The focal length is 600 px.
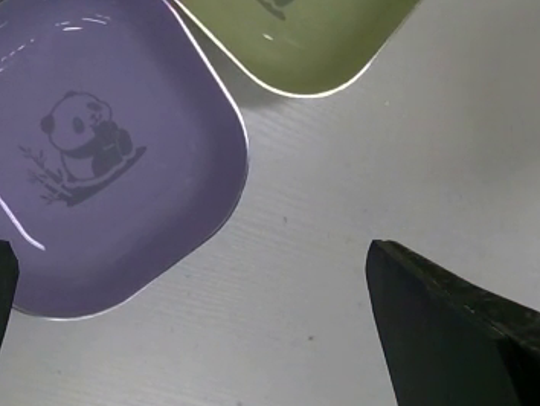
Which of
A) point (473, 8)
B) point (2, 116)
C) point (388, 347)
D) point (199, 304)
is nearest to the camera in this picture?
point (388, 347)

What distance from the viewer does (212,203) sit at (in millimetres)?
311

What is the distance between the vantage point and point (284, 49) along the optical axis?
1.075 feet

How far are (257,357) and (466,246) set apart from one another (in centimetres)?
15.2

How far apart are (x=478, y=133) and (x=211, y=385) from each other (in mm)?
224

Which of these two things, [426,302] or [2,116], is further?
[2,116]

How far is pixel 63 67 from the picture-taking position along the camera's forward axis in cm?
28.0

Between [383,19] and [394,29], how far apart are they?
0.61 inches

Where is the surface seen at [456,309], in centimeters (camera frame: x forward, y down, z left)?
(10.2, 1.7, -3.1)

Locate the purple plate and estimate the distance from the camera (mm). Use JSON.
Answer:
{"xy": [70, 142], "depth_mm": 288}

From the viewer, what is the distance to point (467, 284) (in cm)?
11.3

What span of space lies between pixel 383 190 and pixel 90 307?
0.182 meters

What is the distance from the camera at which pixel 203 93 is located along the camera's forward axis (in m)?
0.290

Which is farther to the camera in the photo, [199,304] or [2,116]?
[199,304]

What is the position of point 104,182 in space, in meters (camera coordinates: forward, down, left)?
(0.297, -0.010, 0.084)

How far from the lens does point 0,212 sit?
0.913ft

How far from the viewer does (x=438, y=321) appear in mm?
110

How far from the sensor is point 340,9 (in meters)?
0.337
